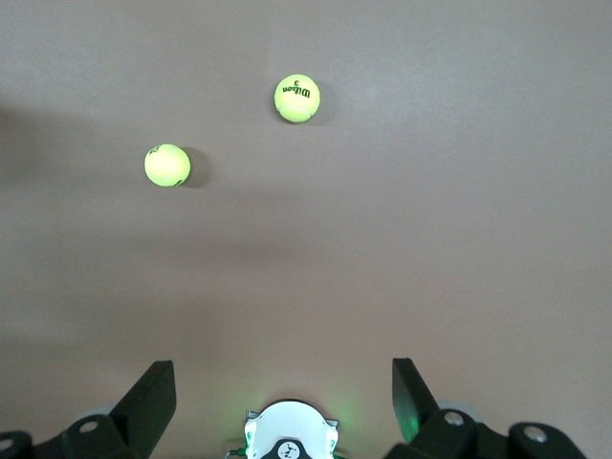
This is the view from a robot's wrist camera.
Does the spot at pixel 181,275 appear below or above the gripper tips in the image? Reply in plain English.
In the image, the spot at pixel 181,275 is above the gripper tips.
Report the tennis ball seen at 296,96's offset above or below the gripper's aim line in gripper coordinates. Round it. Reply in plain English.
Shift 21 cm up.
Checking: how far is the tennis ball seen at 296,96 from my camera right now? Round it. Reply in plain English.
Its depth is about 53 cm.
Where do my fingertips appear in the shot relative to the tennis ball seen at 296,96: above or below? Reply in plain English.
In the shot, the fingertips are below the tennis ball seen at 296,96.
